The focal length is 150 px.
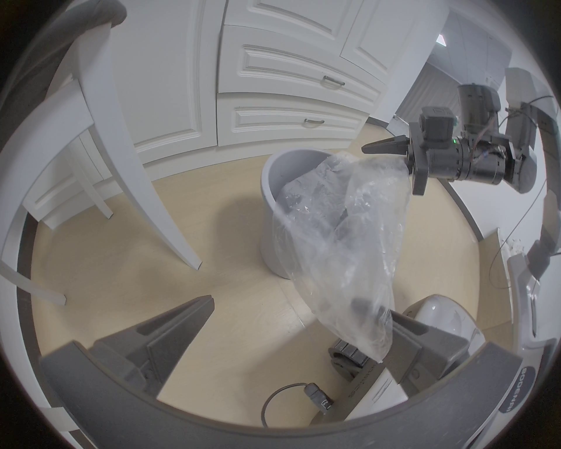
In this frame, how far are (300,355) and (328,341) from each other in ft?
0.256

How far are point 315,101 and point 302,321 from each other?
0.719 m

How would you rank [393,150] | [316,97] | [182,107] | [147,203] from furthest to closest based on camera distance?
[316,97] → [182,107] → [393,150] → [147,203]

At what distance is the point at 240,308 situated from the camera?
0.314m

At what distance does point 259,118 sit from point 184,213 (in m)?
0.394

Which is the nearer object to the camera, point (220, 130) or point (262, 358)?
point (262, 358)

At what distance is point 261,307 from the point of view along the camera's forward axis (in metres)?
0.326

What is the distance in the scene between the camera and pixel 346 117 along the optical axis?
0.607 m

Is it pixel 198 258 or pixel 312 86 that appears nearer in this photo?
pixel 198 258

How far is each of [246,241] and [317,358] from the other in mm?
349

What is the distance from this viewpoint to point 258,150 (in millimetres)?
580

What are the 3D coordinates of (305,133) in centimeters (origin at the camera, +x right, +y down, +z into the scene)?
(11.2, -40.6, 60.1)

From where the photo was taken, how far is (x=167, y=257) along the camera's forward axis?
1.072ft

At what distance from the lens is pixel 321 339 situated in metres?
0.309

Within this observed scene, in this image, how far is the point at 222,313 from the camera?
29.9cm

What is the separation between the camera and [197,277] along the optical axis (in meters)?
0.325

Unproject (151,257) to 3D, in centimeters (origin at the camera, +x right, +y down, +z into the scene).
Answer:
(-33.2, 8.4, 31.4)

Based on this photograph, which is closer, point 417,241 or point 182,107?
point 182,107

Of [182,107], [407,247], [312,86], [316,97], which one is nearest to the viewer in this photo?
[182,107]

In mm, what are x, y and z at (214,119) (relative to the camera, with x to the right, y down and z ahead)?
(-196, -319, 376)

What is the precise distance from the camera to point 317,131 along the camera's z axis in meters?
0.617

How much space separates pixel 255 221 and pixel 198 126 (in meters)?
0.338

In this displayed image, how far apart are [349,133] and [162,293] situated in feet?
3.461
